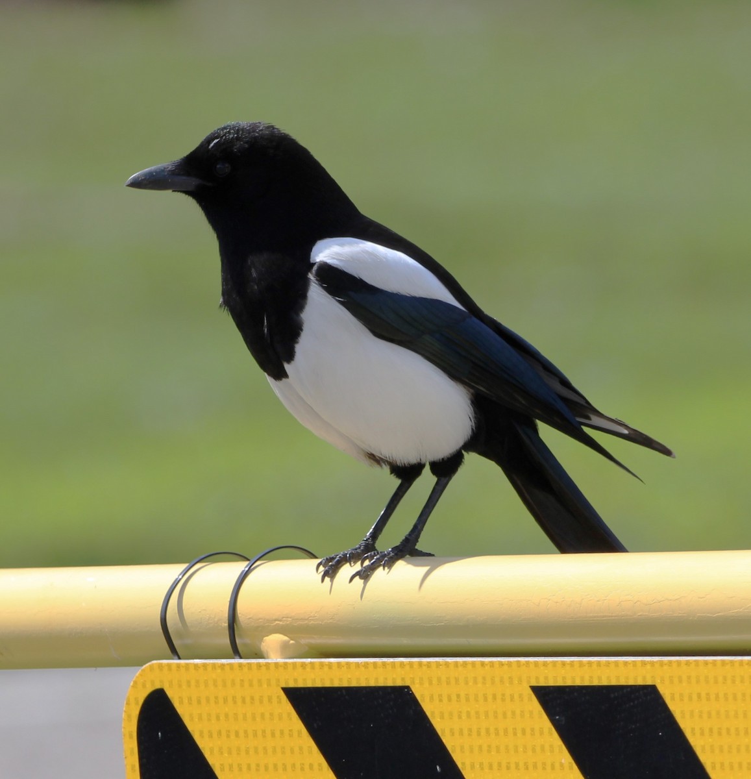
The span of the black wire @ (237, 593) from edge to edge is 0.3 centimeters.
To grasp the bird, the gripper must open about 11.8 centimeters.
